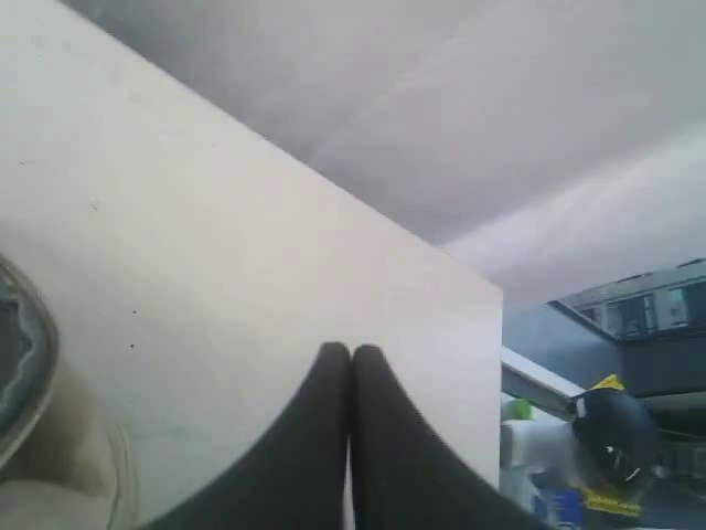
Query: How far does the spot at (81, 151) lie from the point of view of this shot? I need it in meters. Number only.
Result: 0.369
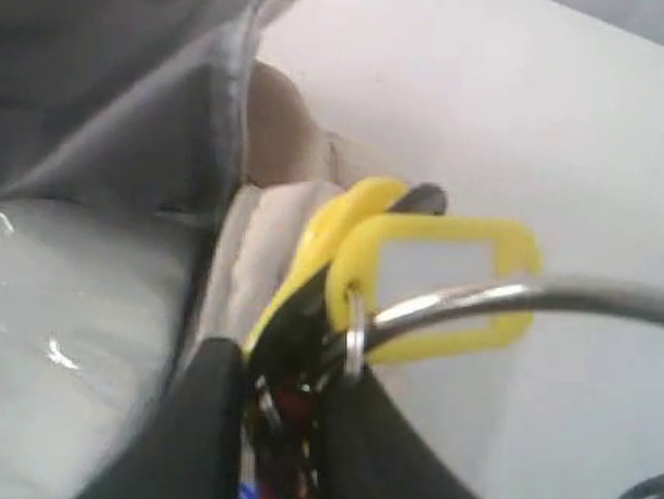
Query: How far does the spot at (280, 221) lie from the point of view of this shot? I need it in meters. Number only.
Result: 0.311
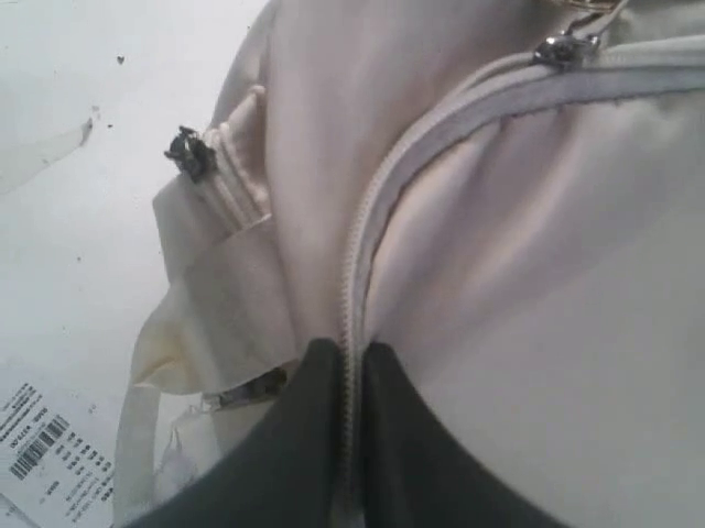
Query: How far does the spot at (175, 64) lie from the point of view of this shot? I need it in meters. Number only.
Result: 0.318
